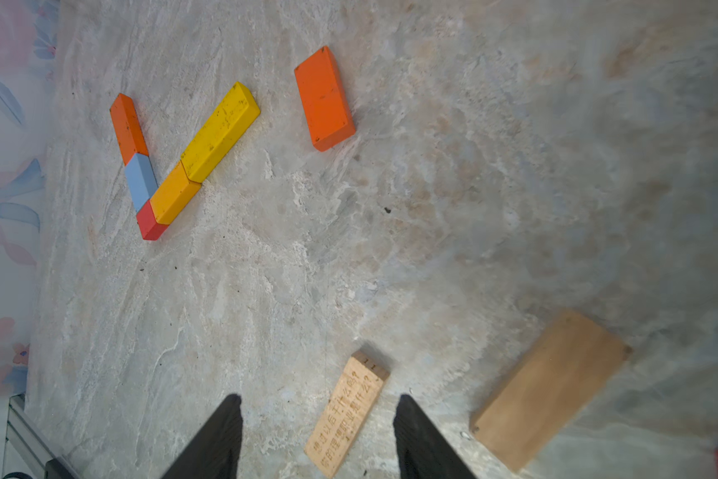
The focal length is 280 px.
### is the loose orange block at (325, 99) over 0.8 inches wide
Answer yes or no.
yes

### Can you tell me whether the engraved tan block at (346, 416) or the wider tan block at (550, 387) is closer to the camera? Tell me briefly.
The nearer one is the wider tan block.

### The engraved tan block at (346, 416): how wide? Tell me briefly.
My estimate is 1.0 inches.

